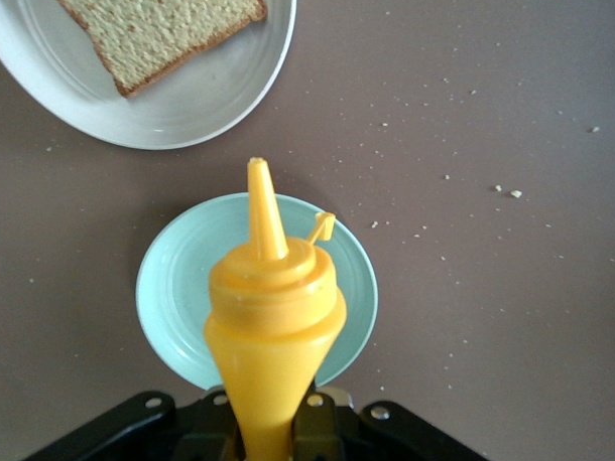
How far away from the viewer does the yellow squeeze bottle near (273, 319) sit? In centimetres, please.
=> 10.2
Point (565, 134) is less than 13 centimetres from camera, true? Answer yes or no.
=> No.
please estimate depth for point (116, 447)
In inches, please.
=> 3.8
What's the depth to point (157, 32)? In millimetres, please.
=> 253
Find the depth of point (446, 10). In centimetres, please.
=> 27.4
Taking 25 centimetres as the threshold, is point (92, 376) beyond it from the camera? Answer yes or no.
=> Yes.
